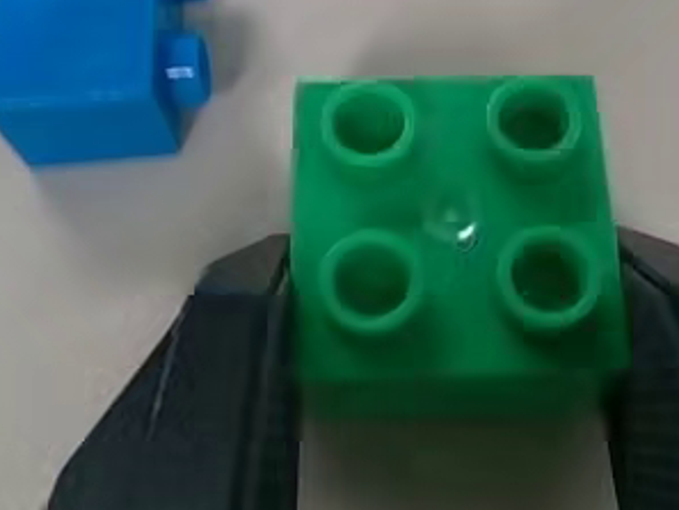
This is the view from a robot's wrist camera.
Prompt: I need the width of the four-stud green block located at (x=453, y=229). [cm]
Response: It's about 3.0 centimetres across.

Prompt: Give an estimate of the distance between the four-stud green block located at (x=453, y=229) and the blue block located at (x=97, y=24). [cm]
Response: 4.8 centimetres

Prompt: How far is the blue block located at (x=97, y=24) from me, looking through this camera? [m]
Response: About 0.102 metres.

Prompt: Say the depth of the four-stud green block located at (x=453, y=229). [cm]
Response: Estimated at 8.3 centimetres.

